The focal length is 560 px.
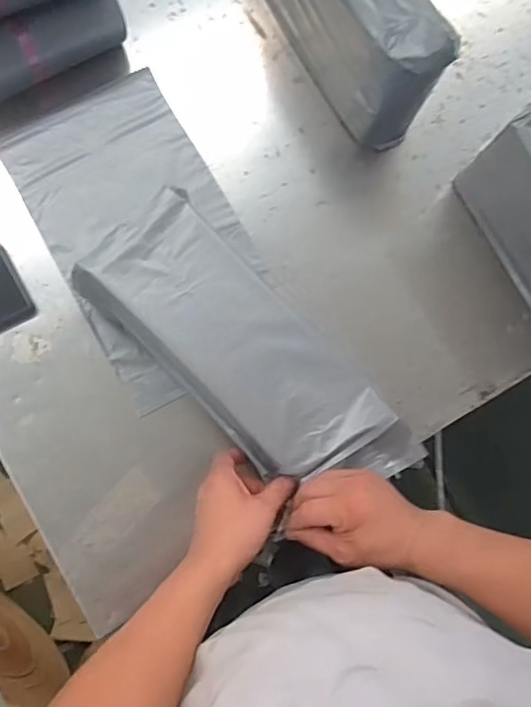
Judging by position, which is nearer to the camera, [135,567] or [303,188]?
[135,567]

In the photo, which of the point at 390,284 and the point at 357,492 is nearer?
the point at 357,492

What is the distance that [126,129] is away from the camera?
0.719 metres

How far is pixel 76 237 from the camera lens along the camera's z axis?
0.685m

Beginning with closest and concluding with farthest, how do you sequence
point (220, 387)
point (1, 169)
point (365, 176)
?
point (220, 387), point (1, 169), point (365, 176)

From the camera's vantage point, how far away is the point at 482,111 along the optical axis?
0.811m

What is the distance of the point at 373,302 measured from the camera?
709 millimetres

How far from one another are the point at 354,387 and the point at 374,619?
269 mm

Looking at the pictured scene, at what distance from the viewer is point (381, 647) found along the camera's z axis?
1.074 ft

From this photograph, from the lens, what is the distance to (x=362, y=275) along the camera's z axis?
0.718 meters

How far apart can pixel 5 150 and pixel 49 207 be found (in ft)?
0.298

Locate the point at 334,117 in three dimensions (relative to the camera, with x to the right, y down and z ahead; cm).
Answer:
(8.7, -30.5, 76.3)

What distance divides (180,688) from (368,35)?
689 millimetres

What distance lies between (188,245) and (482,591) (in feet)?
1.427

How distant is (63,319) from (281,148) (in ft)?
1.174

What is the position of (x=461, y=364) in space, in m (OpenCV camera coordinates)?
(0.240, 0.017, 0.711)

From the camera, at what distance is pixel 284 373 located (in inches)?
23.12

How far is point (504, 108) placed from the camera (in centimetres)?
81.6

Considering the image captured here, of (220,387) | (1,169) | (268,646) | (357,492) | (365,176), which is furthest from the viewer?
(365,176)

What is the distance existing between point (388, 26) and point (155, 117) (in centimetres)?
29.2

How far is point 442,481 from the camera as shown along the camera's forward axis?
1.553 meters

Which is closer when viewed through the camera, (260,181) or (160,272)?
(160,272)

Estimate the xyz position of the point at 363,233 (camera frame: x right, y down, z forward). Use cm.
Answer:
(12.1, -15.0, 73.4)
